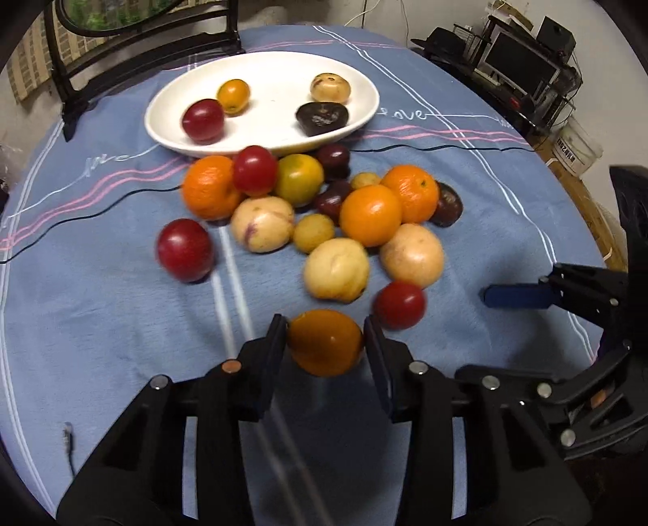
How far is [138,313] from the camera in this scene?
126 mm

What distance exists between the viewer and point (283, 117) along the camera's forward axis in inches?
8.83

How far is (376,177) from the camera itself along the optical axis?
0.590 feet

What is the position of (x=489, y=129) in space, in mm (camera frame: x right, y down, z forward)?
(262, -200, 289)

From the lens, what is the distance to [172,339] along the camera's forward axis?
12.4cm

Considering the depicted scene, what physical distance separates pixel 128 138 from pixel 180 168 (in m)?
0.115

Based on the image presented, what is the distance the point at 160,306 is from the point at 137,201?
99mm

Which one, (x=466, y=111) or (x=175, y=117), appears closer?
(x=175, y=117)

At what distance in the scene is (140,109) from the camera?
22.1 centimetres

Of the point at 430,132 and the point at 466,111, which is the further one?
the point at 466,111

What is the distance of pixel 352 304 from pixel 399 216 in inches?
2.41

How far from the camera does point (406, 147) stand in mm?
230

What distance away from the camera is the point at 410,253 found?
0.145m

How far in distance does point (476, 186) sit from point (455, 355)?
0.178m

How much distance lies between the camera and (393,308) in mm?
131

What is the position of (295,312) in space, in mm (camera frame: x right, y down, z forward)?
(-17, 34, 146)

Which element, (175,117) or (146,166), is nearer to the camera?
(146,166)

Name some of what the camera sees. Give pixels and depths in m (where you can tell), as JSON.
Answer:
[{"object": "white oval plate", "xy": [267, 134], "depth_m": 0.209}, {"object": "black chair", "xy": [142, 53]}, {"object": "red plum", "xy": [184, 249], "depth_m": 0.126}, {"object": "orange fruit", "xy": [324, 342], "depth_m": 0.108}, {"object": "thin black cable", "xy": [68, 442]}]
